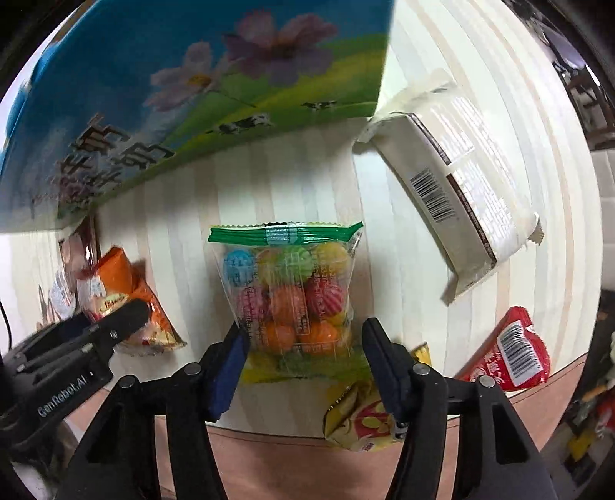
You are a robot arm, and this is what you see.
* **camera range to the candy bag at [292, 292]:** 3.7in.
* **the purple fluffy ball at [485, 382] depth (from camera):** No purple fluffy ball in view.
* **distance camera to the point at [377, 183]:** 4.5in.
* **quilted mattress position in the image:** Quilted mattress not found.
